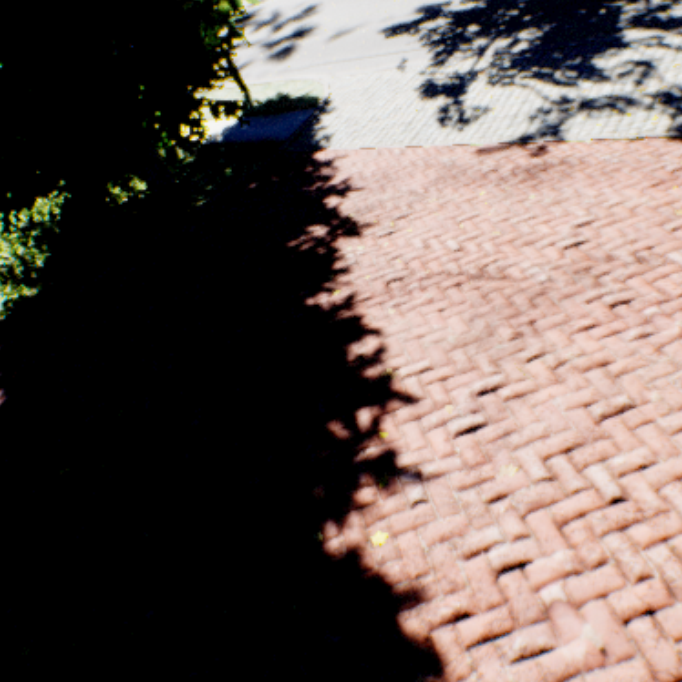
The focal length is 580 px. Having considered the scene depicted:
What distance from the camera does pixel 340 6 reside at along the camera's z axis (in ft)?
63.7

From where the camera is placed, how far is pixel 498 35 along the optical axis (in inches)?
464

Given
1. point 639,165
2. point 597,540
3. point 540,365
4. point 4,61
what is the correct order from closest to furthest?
point 597,540, point 540,365, point 639,165, point 4,61

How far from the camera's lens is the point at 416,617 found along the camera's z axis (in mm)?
3645

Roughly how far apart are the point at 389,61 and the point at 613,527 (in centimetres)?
1255

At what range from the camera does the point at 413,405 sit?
16.4ft

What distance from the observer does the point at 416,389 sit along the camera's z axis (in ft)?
16.9

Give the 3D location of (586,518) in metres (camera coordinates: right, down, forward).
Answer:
(1.58, 1.12, 3.67)

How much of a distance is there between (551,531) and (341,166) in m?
7.78

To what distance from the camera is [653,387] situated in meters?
4.21

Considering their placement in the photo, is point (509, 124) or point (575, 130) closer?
point (575, 130)

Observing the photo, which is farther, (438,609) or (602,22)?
(602,22)

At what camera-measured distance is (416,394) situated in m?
5.09

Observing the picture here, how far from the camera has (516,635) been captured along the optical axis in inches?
131

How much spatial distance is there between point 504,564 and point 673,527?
1.04 m

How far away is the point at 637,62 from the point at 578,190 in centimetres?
365

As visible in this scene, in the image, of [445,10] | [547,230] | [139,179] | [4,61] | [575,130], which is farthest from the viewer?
[445,10]

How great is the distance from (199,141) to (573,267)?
10.3m

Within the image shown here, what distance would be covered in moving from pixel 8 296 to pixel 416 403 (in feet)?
26.6

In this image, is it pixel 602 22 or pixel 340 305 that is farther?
pixel 602 22

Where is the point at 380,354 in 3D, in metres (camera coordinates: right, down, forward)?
(0.42, 0.11, 5.70)

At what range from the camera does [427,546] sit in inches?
156

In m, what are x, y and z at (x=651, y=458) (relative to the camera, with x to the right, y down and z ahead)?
(2.11, 0.79, 3.79)
